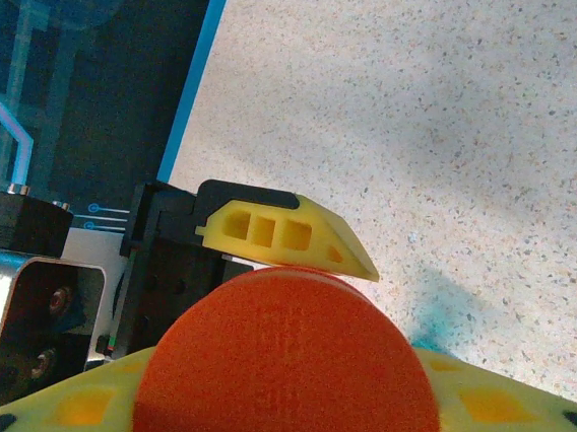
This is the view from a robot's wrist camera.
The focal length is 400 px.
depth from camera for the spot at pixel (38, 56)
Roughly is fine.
56 centimetres.
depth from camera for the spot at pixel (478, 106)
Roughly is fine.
29 centimetres.
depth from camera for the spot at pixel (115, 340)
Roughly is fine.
16 centimetres.
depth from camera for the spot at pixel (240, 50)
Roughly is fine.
55 centimetres.
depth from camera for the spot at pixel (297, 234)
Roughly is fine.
14 centimetres.
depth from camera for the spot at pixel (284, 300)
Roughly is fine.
6 centimetres.
